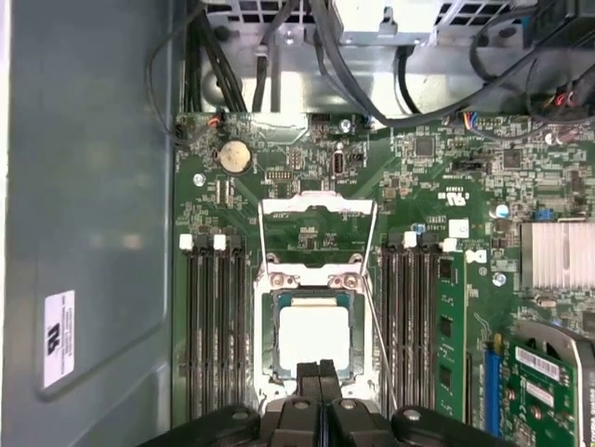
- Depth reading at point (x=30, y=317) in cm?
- I'd say 11.2 cm.
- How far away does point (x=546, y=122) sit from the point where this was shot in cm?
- About 23.4 cm.
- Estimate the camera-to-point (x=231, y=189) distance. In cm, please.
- It's 23.9 cm away.
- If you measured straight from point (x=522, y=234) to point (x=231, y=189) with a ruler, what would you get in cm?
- Around 19.0 cm, point to point.
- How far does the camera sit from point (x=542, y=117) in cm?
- It's roughly 22.9 cm from the lens.
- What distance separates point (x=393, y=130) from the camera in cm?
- Approximately 24.0 cm.
